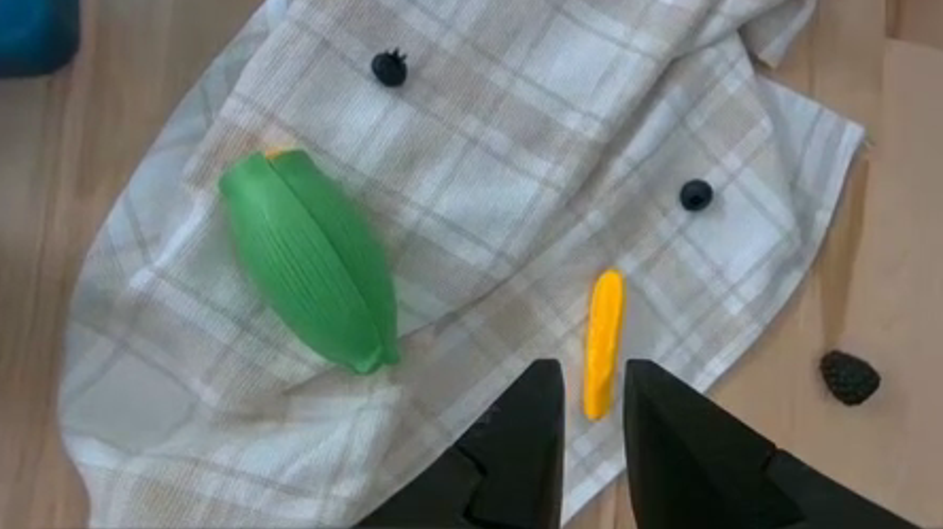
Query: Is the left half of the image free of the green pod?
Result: no
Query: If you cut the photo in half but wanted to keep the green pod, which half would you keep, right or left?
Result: left
